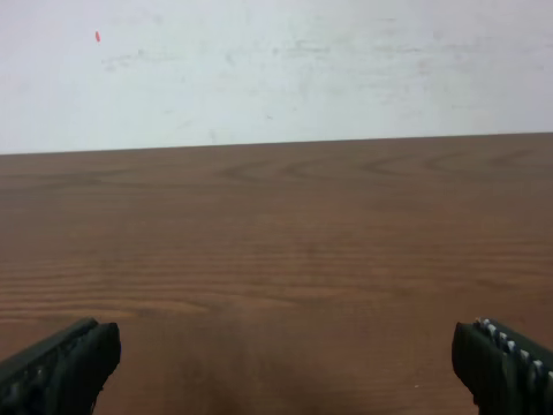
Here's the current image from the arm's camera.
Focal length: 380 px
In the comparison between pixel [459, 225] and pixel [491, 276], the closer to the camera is pixel [491, 276].
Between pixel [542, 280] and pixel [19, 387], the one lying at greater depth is pixel [542, 280].
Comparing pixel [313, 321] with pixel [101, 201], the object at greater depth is pixel [101, 201].
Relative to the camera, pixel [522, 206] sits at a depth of 435 millimetres.
